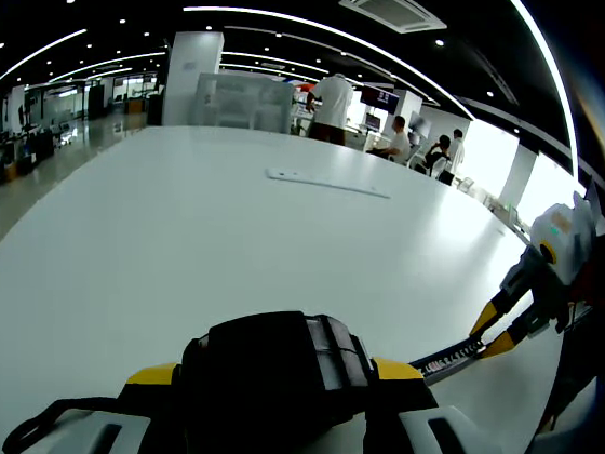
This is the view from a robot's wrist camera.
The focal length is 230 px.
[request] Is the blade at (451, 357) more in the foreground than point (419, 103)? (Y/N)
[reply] Y
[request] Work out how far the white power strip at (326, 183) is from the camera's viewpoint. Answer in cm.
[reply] 46.4 centimetres
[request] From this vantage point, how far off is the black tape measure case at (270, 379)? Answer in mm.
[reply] 56 millimetres
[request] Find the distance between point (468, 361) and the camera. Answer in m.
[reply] 0.157 metres
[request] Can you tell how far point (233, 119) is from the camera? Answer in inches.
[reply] 38.6 inches
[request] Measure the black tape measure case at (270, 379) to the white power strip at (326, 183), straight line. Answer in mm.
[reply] 434 millimetres
